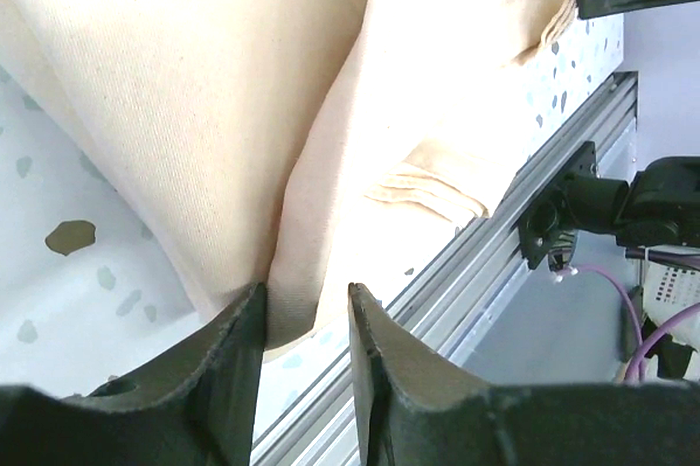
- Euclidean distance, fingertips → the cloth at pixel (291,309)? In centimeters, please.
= 1.3
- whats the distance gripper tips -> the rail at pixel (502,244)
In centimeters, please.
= 36.6
